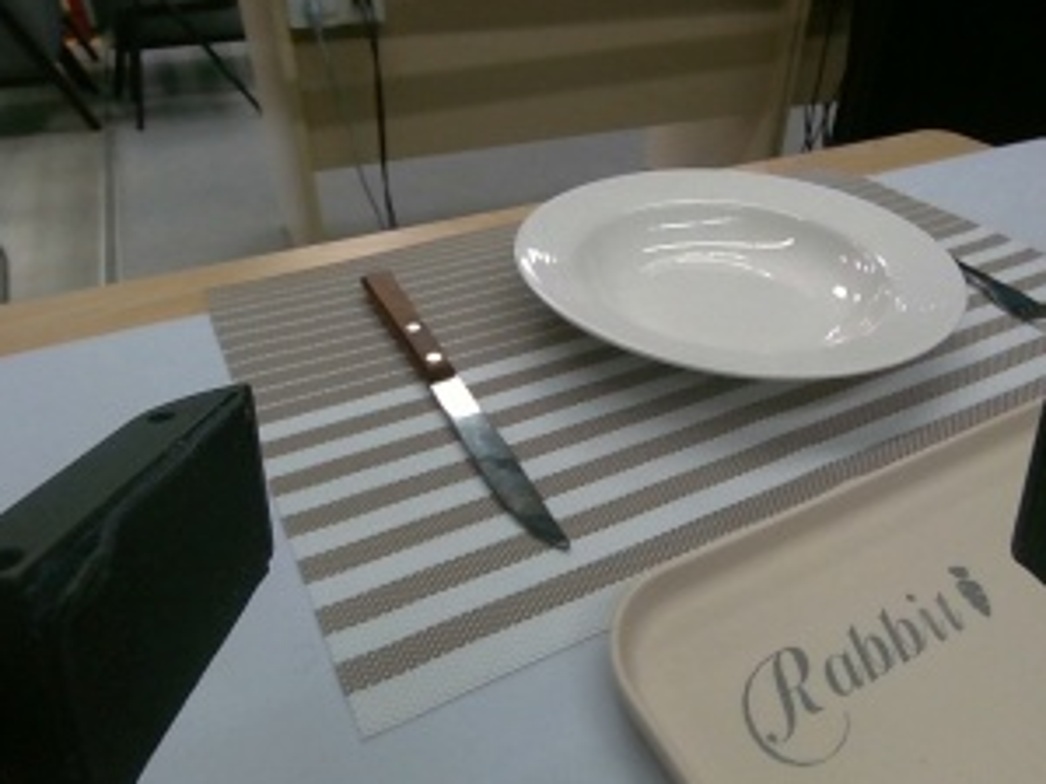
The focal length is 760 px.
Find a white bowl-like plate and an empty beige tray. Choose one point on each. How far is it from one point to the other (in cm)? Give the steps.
White bowl-like plate: at (736, 271), depth ≈ 41.4 cm
Empty beige tray: at (939, 677), depth ≈ 22.2 cm
Offset across the image ≈ 15.2 cm
Depth offset = 41.4 - 22.2 = 19.2 cm
Total distance = sqrt(offset across the image^2 + depth offset^2) = sqrt(15.2^2 + 19.2^2) = 24.5 cm
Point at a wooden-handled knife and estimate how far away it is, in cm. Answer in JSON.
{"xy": [460, 404], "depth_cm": 32.0}
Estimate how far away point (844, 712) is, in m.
0.21
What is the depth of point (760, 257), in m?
0.42
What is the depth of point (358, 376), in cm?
34.0
